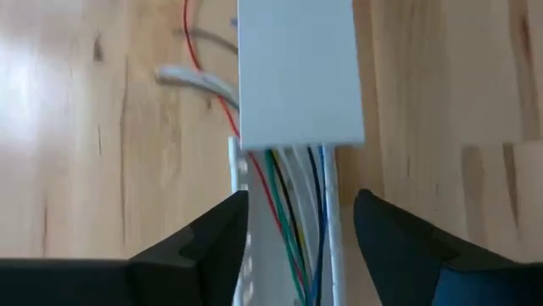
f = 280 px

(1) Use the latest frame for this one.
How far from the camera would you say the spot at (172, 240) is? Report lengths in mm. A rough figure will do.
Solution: 66 millimetres.
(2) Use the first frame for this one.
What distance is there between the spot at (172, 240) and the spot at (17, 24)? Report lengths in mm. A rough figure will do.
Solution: 282 millimetres.
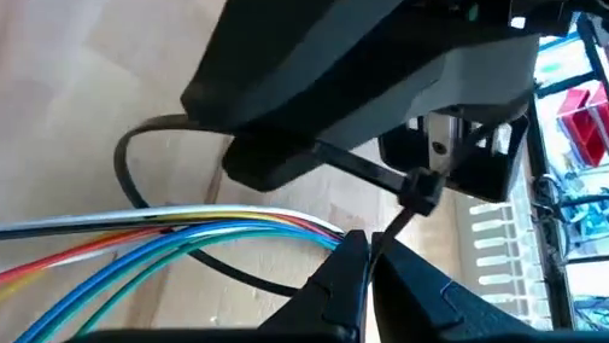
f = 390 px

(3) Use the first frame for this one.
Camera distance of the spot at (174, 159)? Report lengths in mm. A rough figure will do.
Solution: 194 millimetres.
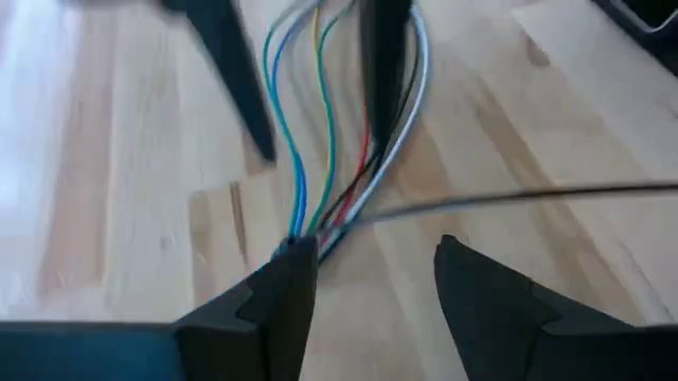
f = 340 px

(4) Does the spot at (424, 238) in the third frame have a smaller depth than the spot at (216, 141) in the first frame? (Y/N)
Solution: Y.
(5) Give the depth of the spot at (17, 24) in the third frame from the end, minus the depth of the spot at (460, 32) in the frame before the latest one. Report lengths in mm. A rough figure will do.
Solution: 141 millimetres.
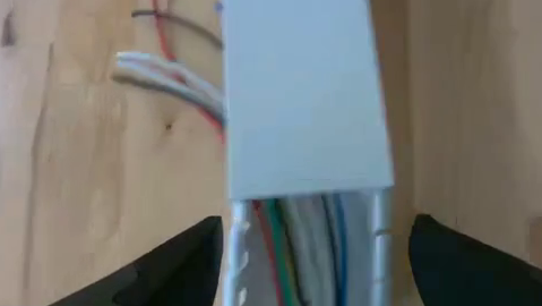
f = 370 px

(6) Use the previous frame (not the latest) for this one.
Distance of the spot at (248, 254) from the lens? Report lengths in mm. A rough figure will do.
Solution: 165 millimetres.
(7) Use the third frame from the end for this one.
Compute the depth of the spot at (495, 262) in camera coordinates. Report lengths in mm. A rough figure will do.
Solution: 286 millimetres.
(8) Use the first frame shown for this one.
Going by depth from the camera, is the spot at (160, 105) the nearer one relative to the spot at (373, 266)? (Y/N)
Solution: N.
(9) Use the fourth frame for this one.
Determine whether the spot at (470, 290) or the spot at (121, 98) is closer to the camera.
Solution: The spot at (470, 290).
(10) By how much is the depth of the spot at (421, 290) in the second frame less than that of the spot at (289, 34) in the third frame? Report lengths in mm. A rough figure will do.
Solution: 171 millimetres.
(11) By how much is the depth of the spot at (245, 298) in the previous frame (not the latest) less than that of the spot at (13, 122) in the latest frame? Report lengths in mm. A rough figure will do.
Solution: 122 millimetres.
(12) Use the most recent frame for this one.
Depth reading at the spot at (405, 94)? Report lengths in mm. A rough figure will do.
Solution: 169 millimetres.
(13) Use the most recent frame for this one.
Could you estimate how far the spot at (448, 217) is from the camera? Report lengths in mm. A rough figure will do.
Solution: 156 millimetres.
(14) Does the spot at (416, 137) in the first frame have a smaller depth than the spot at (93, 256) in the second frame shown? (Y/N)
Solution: N.
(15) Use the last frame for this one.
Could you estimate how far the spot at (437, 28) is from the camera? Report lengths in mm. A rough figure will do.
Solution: 173 millimetres.
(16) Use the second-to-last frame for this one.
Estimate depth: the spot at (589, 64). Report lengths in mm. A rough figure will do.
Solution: 201 millimetres.
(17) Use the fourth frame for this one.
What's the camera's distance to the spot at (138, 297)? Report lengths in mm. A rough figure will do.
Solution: 60 millimetres.
